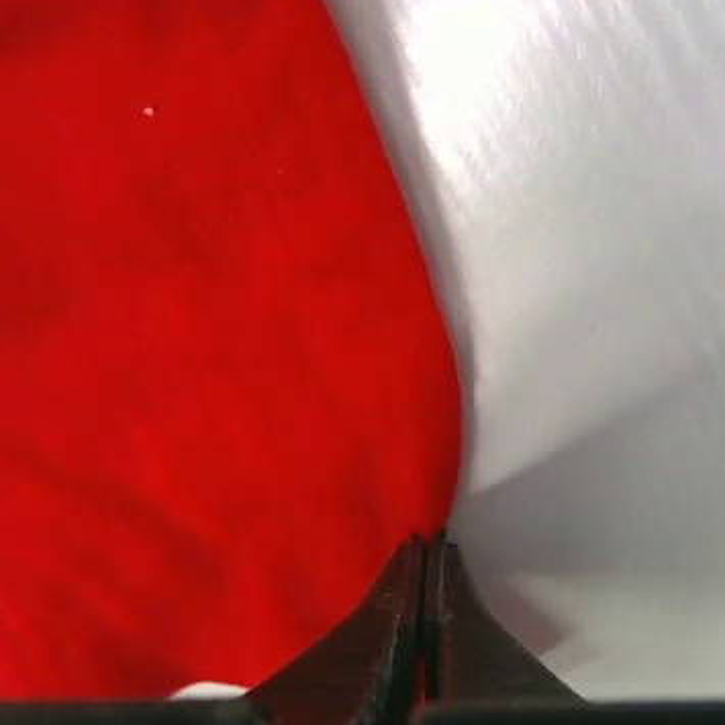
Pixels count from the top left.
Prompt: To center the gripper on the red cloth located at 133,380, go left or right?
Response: left

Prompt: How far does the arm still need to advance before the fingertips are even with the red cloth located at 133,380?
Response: 2.1cm

